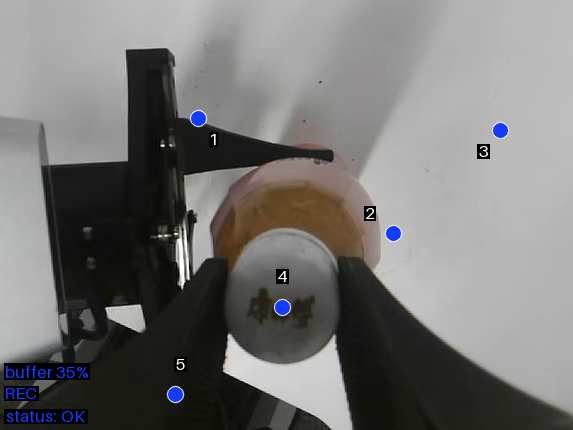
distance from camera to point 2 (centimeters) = 31.8
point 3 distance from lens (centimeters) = 29.9
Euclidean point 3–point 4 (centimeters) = 25.5
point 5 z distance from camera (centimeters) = 6.5
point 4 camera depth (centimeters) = 10.2
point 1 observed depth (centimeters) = 31.7
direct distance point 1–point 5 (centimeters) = 27.0
